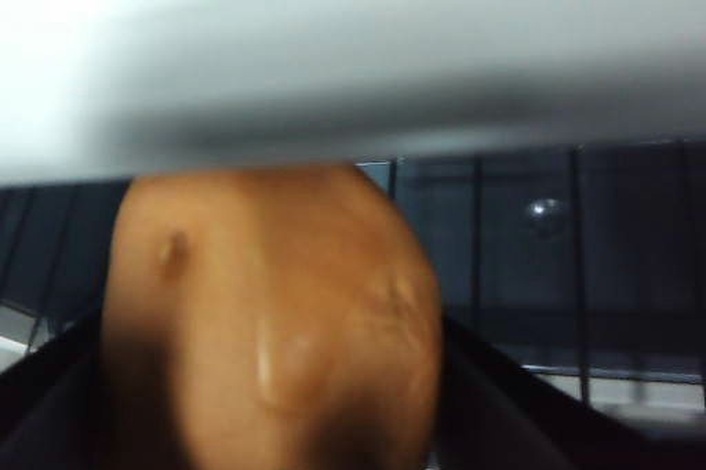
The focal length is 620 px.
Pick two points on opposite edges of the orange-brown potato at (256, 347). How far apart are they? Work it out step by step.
Real size: about 5.2 cm
Edge pixels: (102, 347), (440, 347)
Size in pixels = 440 - 102 = 338 px
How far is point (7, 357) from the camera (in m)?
0.226
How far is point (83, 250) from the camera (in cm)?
24.7
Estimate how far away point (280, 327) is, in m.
0.082
